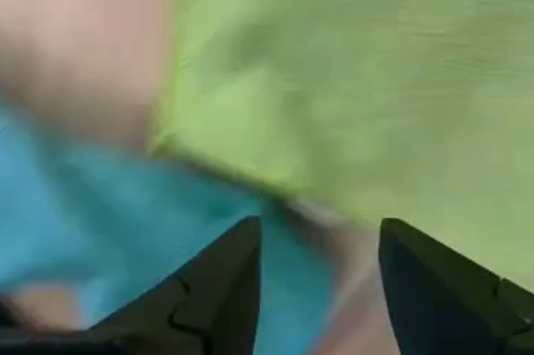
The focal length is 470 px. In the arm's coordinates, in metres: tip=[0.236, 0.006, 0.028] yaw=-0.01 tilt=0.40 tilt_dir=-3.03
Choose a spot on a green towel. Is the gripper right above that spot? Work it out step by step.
Green towel: at (461, 57)
Spot straight below the gripper: (370, 176)
Gap right in the image ≈ 0.022 m
Gap up in the image ≈ 0.037 m
Image right, in the arm's axes = (cos(yaw), sin(yaw)) = (cos(-0.01), sin(-0.01)) = (1.000, -0.010)
Image up, in the arm's axes = (-sin(yaw), cos(yaw)) = (0.010, 1.000)
Move = gap right × image right + gap up × image up = 0.022 × (1.000, -0.010) + 0.037 × (0.010, 1.000) = (0.022, 0.037) m
Target = tip + move = (0.236, 0.006) + (0.022, 0.037) = (0.258, 0.043) m
Distance to move = √(0.022² + 0.037²) = 0.043 m
Lined up (within 0.02 m)? 0.043 ≥ 0.02, so no
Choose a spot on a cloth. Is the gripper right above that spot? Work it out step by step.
Cloth: at (5, 207)
Spot straight below the gripper: (370, 176)
Gap right in the image ≈ -0.147 m
Gap up in the image ≈ -0.031 m
Image right, in the arm's axes = (cos(yaw), sin(yaw)) = (cos(-0.01), sin(-0.01)) = (1.000, -0.010)
Image up, in the arm's axes = (-sin(yaw), cos(yaw)) = (0.010, 1.000)
Move = gap right × image right + gap up × image up = -0.147 × (1.000, -0.010) + (-0.031) × (0.010, 1.000) = (-0.147, -0.030) m
Target = tip + move = (0.236, 0.006) + (-0.147, -0.030) = (0.089, -0.024) m
Distance to move = √((-0.147)² + (-0.030)²) = 0.150 m
Lined up (within 0.02 m)? 0.150 ≥ 0.02, so no
